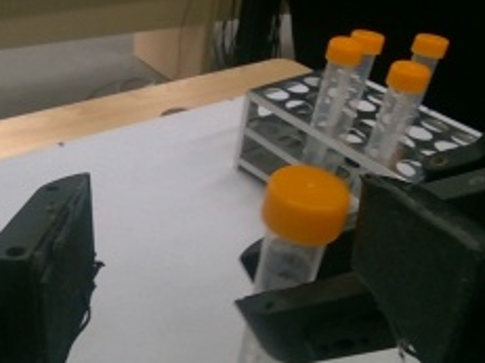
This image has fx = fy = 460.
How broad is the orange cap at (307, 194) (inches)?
I'd estimate 0.8 inches.
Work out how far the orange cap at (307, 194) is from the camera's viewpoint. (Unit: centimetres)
Roughly 11.5 centimetres from the viewpoint.
